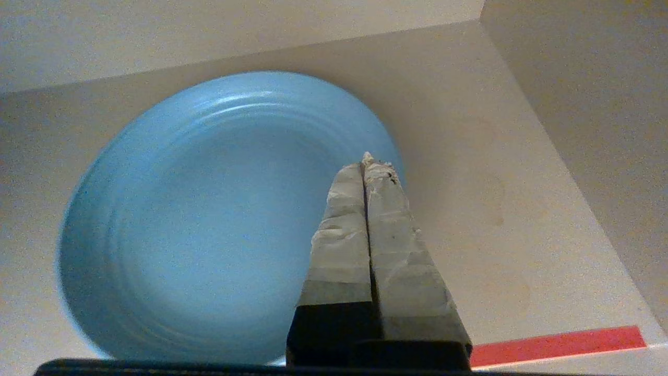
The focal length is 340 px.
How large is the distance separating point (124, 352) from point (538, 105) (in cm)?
28.1

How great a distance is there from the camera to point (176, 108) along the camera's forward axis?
254 mm

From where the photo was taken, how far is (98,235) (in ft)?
0.678

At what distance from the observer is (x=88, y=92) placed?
30.6 centimetres

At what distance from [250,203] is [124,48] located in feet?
0.663

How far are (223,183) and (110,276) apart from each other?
0.281ft

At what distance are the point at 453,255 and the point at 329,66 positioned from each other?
0.189m

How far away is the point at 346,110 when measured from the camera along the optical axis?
0.762 feet

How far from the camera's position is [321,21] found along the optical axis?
292 millimetres

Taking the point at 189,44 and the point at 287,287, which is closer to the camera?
the point at 287,287

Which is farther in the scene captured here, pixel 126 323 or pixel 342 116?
pixel 342 116

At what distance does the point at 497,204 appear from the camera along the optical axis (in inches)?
7.84

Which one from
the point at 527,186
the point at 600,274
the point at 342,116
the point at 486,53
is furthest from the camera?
the point at 486,53

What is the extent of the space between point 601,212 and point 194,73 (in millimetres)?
322

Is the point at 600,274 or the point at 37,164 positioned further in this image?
the point at 37,164

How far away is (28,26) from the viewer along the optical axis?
27.1 centimetres

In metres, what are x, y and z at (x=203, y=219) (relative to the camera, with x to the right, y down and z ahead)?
(-0.087, 0.020, 0.220)

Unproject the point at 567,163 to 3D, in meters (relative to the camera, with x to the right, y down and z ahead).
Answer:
(0.141, -0.015, 0.202)

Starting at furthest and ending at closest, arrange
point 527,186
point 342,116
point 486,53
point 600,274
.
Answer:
1. point 486,53
2. point 342,116
3. point 527,186
4. point 600,274

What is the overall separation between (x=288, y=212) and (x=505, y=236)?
0.130 m

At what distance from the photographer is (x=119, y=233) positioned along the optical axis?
0.213 meters

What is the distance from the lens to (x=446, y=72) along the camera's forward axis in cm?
26.4

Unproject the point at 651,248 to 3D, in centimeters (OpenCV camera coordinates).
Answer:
(14.7, 2.8, 15.4)
